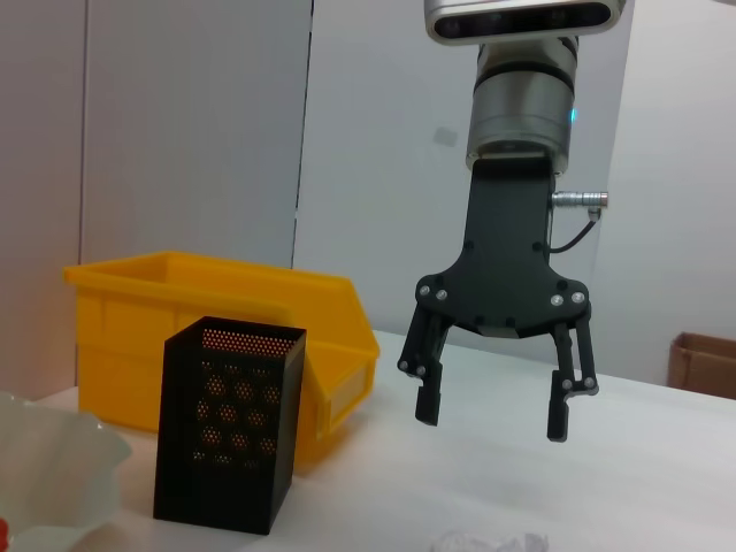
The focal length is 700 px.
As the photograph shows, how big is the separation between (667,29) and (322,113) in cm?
202.5

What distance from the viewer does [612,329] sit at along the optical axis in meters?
2.734

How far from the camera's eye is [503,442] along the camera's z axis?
59.8 centimetres

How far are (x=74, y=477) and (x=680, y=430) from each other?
1.761ft

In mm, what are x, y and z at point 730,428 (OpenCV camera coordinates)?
(360, 145, 688)

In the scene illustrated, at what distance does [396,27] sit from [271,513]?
0.684m

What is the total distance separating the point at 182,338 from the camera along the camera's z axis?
0.431 meters

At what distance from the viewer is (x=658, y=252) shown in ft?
8.672

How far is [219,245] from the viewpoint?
816 mm

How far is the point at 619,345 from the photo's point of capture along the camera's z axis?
273.1cm

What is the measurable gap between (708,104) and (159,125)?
234.5cm

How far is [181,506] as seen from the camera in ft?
1.379

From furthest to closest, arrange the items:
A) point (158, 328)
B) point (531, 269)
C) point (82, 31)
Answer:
point (82, 31) → point (158, 328) → point (531, 269)

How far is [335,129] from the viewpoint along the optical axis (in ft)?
3.126

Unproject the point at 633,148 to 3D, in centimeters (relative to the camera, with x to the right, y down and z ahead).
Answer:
(100.6, -48.3, 260.7)

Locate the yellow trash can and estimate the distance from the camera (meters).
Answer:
(174,299), 0.507 meters

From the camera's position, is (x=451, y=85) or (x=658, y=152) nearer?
(x=451, y=85)

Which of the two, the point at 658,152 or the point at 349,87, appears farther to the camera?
the point at 658,152
